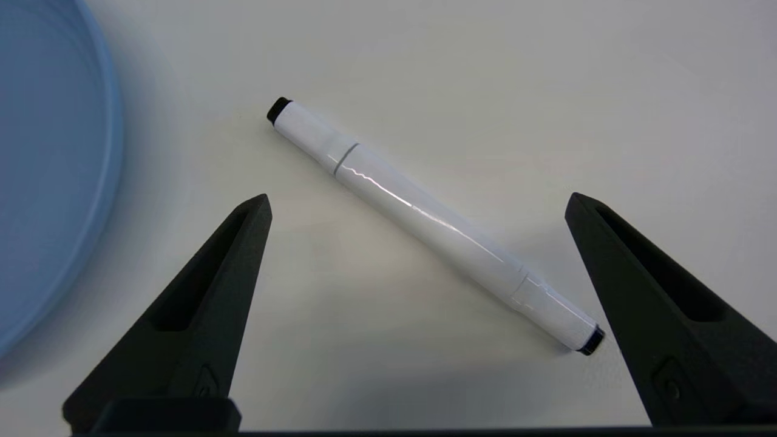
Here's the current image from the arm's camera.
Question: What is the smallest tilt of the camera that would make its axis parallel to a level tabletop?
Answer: Roughly 81°.

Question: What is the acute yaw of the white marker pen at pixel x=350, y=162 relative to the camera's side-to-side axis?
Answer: Roughly 37°.

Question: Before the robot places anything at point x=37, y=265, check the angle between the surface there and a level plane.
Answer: Roughly 6°.

